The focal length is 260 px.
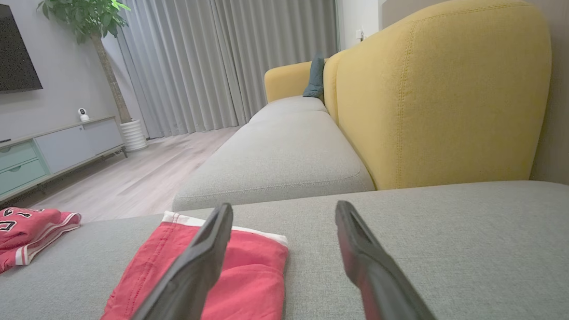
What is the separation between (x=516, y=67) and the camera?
0.47m

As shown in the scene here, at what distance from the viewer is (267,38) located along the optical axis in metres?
3.62

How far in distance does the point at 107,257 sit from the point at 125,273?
0.606ft

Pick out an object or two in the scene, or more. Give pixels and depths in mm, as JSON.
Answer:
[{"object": "yellow backrest", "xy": [441, 86], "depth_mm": 498}, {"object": "curtains", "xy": [218, 50], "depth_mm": 3686}]

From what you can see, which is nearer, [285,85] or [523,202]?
[523,202]

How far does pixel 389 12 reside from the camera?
151.2 cm

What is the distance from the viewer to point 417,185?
56.5cm

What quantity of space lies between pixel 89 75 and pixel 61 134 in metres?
1.24

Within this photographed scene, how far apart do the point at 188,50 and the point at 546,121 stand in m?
3.97

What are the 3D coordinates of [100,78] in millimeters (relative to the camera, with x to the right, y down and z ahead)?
(-2334, -1032, 3280)

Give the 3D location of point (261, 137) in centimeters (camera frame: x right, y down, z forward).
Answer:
(-9.4, -9.0, 106.5)

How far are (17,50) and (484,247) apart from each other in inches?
135.06

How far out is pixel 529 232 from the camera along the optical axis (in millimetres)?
288

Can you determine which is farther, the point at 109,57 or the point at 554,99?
the point at 109,57

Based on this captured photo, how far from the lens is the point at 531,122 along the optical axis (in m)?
0.50

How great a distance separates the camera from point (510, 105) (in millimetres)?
492

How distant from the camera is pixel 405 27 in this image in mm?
534

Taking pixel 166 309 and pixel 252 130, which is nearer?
pixel 166 309
